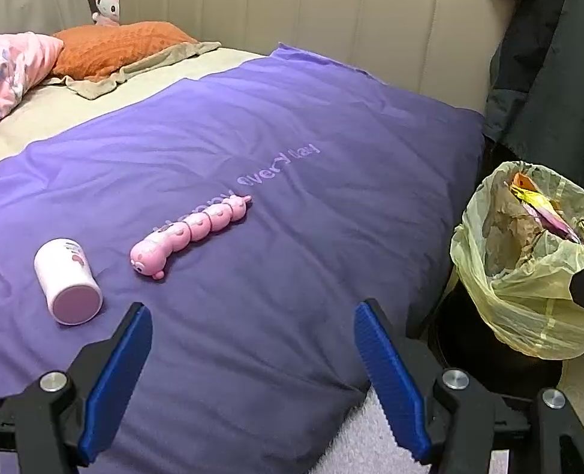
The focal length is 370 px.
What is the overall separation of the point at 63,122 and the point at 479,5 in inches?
36.11

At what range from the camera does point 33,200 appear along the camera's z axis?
1.288 feet

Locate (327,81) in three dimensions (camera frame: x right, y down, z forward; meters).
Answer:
(0.084, -0.343, 0.766)

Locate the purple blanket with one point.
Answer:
(225, 195)

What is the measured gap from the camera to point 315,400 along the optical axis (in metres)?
0.256

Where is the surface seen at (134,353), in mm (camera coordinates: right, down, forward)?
(-44, 34, 95)

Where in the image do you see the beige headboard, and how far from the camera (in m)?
(313, 9), 0.839 m

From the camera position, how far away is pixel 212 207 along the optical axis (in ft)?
1.223

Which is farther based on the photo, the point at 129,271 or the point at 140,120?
the point at 140,120

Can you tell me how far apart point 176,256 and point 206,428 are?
7.10 inches

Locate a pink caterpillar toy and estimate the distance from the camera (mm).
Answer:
(190, 235), 352 mm

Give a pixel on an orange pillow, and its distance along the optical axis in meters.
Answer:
(120, 44), 0.791 meters

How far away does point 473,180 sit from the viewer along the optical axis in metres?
0.532

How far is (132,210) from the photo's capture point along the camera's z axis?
39.6cm

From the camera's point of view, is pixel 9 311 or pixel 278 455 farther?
pixel 9 311

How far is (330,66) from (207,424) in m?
0.856

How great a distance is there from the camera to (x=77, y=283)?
0.865 ft

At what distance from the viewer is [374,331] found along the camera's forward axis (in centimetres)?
10.3

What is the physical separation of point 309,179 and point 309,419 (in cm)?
30.2

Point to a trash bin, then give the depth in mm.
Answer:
(529, 267), 305 mm

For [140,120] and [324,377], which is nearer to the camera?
[324,377]

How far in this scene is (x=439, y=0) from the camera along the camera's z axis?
65.9 centimetres
